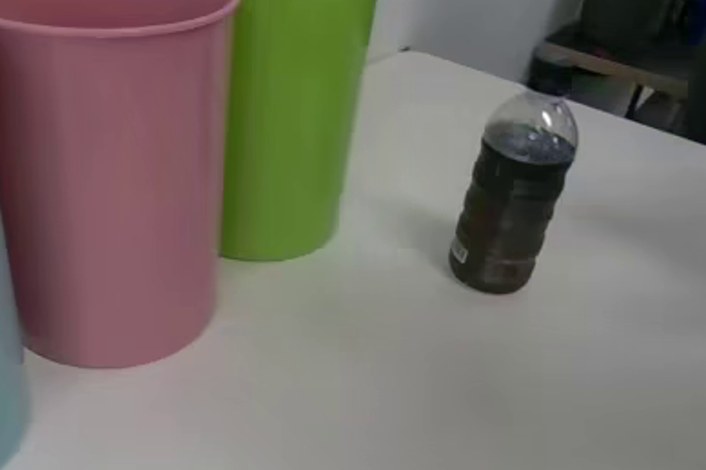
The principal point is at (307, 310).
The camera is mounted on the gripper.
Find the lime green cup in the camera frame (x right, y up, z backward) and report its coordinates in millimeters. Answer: [-3, 177, -444]
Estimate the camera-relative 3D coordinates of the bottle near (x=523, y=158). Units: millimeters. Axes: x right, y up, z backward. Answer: [144, 101, -476]
